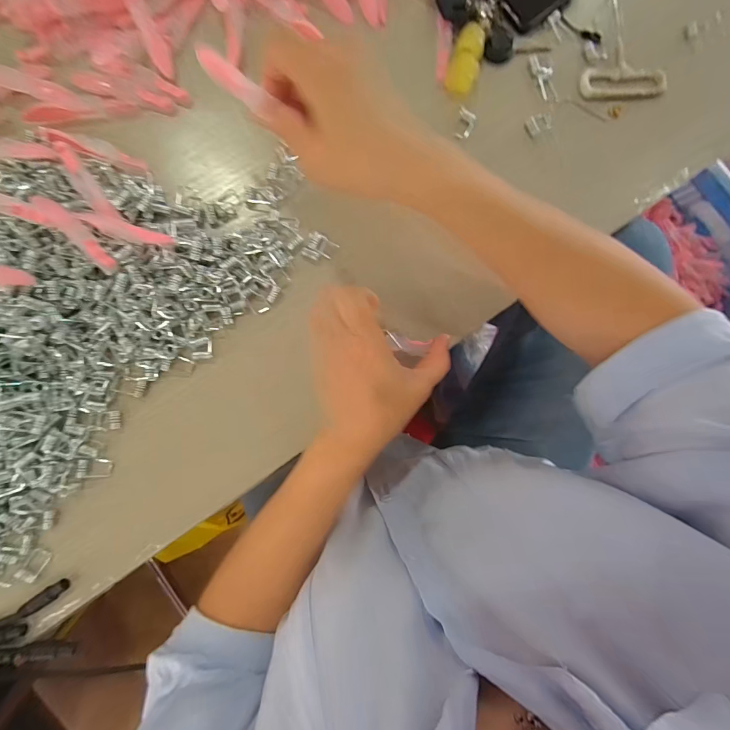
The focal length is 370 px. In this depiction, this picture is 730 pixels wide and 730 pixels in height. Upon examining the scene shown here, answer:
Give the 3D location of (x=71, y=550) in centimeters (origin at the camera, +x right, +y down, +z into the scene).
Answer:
(-22.0, 13.9, 28.1)

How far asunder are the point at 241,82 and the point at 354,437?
23.6cm

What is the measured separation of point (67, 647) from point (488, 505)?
0.326m

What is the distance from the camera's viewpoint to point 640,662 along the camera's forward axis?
0.168m

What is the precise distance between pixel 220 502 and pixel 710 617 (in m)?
0.296

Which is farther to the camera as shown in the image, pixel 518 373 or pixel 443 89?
pixel 518 373

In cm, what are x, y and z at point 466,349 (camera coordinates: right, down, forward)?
(18.4, -2.9, 67.9)

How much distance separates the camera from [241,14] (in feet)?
0.989

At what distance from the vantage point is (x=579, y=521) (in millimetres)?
213

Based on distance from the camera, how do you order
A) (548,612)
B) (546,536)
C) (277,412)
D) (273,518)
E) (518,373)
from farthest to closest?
(518,373) > (277,412) > (273,518) > (546,536) > (548,612)

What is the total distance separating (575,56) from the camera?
1.112 feet

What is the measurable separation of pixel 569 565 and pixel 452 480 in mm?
102

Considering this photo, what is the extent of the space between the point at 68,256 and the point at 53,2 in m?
0.186

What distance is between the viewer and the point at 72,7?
0.278 meters

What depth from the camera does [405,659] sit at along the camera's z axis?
0.619 ft

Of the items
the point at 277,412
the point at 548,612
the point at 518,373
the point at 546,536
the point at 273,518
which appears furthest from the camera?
the point at 518,373

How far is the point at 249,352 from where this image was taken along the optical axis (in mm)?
302

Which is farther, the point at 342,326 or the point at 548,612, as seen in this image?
the point at 342,326

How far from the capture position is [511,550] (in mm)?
225

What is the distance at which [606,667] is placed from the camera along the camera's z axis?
0.170 metres

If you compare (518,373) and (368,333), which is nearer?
(368,333)

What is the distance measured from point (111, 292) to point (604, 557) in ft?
1.167

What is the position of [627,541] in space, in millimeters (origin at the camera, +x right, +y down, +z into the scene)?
(137, 92, 196)
